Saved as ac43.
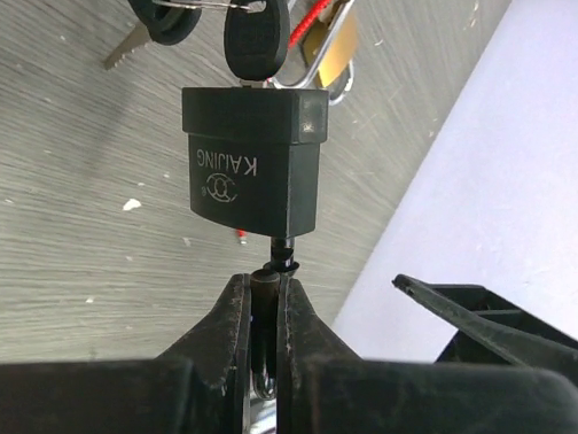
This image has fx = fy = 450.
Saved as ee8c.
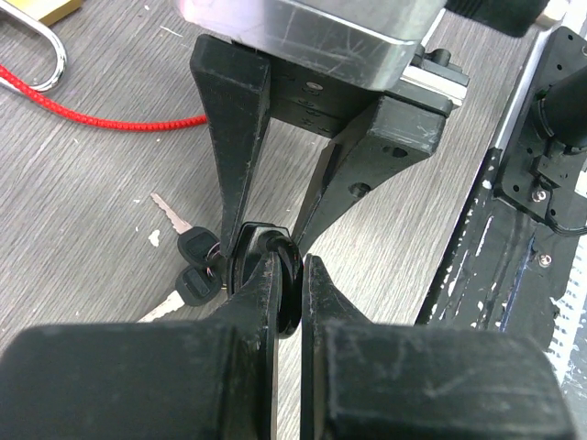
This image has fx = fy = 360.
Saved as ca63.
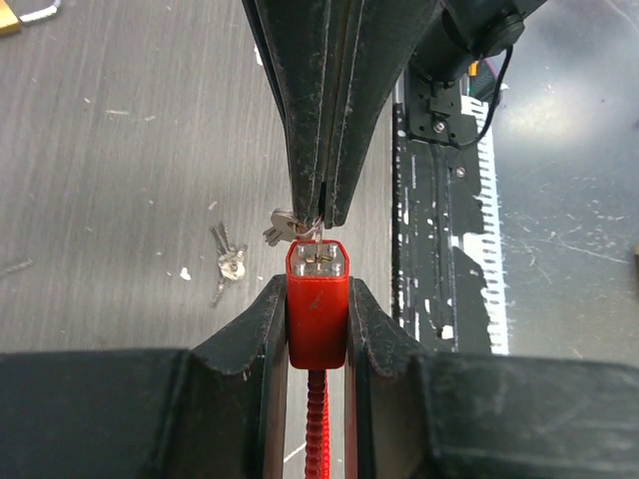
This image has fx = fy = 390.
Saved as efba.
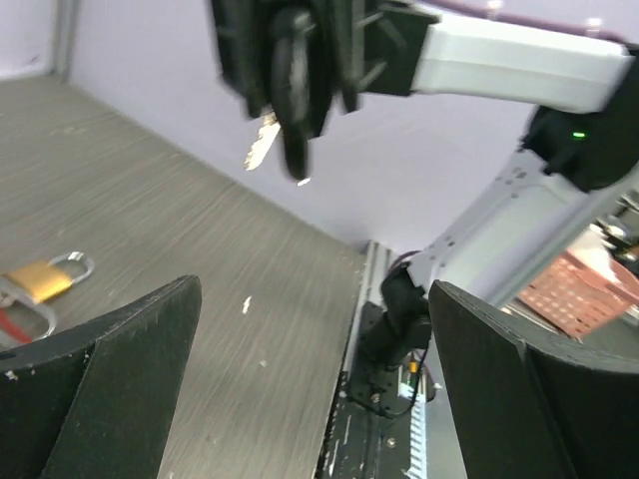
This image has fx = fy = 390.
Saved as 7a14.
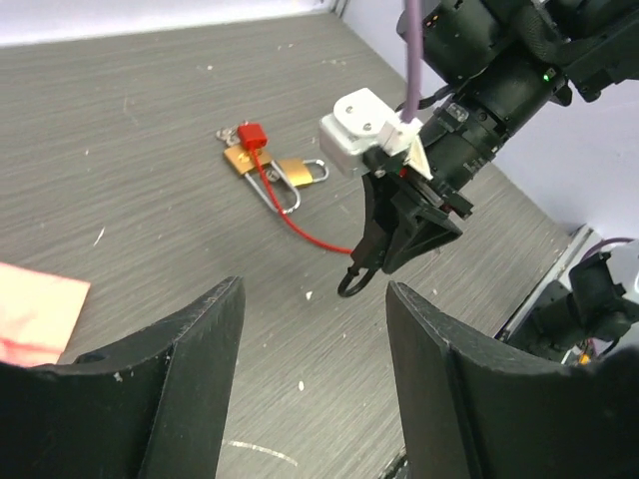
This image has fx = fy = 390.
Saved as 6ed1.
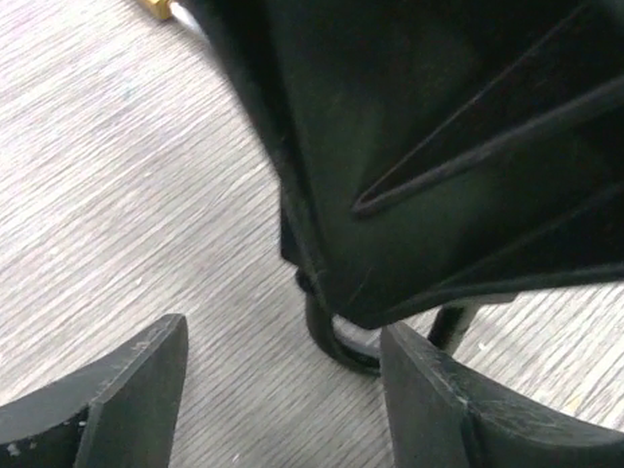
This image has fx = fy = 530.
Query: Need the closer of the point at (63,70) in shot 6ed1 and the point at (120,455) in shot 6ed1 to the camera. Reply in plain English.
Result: Going with the point at (120,455) in shot 6ed1.
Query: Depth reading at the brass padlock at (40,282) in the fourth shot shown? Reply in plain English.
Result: I'd estimate 399 millimeters.
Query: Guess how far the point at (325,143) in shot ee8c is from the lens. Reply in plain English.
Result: Its depth is about 275 millimeters.
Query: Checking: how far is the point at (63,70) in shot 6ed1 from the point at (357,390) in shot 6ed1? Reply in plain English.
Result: Around 189 millimeters, point to point.
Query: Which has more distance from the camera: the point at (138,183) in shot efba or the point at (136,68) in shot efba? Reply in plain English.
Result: The point at (136,68) in shot efba, I'd say.
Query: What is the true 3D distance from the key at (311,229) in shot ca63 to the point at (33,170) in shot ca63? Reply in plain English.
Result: Around 294 millimeters, point to point.
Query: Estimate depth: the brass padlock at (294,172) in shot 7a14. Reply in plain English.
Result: Close to 547 millimeters.
